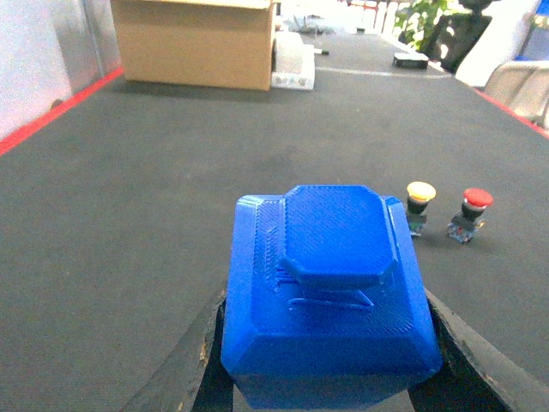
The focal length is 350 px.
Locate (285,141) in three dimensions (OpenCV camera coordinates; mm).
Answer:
(10, -170, 802)

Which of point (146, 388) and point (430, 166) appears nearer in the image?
point (146, 388)

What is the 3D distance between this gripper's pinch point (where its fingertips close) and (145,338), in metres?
0.330

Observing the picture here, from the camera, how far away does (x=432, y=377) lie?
0.072 metres

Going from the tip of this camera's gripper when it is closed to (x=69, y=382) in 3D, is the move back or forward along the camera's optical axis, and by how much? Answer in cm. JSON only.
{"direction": "forward", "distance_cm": 23.0}

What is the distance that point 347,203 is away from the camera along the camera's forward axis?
7.6cm

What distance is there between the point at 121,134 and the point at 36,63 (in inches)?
11.24

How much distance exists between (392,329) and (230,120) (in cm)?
87.1

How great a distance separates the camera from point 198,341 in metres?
0.072

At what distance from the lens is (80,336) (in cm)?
36.7

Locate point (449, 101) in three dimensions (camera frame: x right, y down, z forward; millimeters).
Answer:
(565, -379, 1155)

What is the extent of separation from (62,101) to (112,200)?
541mm

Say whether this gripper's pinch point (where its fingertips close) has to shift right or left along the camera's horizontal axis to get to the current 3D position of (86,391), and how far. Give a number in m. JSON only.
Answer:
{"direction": "left", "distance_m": 0.190}

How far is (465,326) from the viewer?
74 millimetres

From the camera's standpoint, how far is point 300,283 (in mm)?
65

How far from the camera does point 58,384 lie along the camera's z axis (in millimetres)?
327

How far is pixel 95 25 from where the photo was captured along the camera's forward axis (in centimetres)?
107.3

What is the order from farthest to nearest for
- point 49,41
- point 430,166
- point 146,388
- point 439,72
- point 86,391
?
point 439,72
point 49,41
point 430,166
point 86,391
point 146,388

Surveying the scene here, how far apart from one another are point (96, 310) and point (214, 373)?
0.393 metres

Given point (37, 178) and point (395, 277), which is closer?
point (395, 277)

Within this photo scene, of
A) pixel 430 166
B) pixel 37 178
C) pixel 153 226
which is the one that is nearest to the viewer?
pixel 153 226

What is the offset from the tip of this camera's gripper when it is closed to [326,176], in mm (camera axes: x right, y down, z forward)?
(79, -97, 576)

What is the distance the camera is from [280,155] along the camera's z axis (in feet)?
2.431

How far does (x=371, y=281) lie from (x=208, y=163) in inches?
25.87

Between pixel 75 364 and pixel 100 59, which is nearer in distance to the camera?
pixel 75 364

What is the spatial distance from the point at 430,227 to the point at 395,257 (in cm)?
53.3

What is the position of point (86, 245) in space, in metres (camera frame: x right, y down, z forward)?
(-0.269, 0.042, 0.480)
